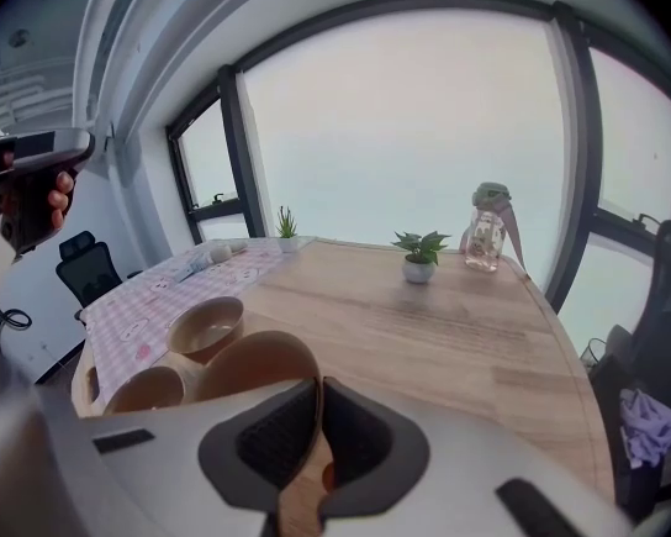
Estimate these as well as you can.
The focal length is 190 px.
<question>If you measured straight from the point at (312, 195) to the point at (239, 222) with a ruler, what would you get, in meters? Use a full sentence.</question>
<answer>The straight-line distance between the point at (312, 195) and the point at (239, 222) is 0.635 meters.</answer>
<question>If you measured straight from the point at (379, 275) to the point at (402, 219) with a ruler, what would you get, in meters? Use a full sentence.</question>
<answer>The straight-line distance between the point at (379, 275) and the point at (402, 219) is 0.559 meters.</answer>
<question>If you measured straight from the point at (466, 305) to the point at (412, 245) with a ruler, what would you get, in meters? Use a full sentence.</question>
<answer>The straight-line distance between the point at (466, 305) and the point at (412, 245) is 0.139 meters.</answer>
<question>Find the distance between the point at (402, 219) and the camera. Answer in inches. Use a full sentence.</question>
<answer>The point at (402, 219) lies at roughly 33.0 inches from the camera.</answer>
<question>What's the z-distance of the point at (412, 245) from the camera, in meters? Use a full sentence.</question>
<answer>The point at (412, 245) has a depth from the camera of 0.329 meters.</answer>
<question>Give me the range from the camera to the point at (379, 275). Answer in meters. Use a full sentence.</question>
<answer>The camera sees the point at (379, 275) at a depth of 0.385 meters.</answer>
